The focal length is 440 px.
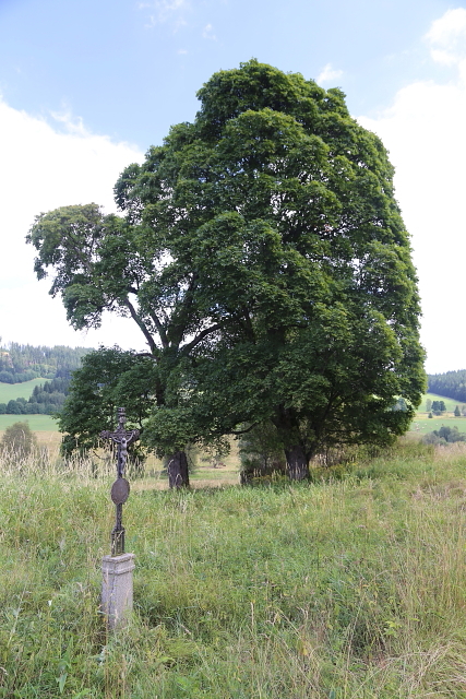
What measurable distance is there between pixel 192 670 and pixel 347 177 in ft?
36.7

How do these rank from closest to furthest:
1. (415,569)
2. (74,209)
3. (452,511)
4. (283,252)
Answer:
(415,569) < (452,511) < (283,252) < (74,209)

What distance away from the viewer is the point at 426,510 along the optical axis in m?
5.66

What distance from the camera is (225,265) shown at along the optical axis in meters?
9.84

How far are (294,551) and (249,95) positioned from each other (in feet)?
36.3

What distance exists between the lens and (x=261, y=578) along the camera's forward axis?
4.15 m

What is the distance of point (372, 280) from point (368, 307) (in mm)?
1150

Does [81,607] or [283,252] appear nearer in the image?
[81,607]

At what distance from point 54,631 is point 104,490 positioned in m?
3.71

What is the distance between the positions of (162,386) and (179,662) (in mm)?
10442

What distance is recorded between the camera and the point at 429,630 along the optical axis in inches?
128

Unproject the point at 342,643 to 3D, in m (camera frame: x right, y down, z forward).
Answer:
(0.73, 1.97, 2.96)

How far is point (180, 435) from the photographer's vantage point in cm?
1071

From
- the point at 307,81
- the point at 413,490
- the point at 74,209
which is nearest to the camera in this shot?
the point at 413,490

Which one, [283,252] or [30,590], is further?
[283,252]

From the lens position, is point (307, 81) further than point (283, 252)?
Yes

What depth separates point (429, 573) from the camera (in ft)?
12.6

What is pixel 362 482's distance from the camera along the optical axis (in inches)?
330

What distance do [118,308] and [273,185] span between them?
6960 millimetres

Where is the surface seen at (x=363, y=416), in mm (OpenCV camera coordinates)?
(3477, 1782, 11766)

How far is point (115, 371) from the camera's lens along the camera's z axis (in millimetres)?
14031

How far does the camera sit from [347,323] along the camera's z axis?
32.3 ft

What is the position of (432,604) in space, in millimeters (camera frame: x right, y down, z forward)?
(1552, 1980, 3443)
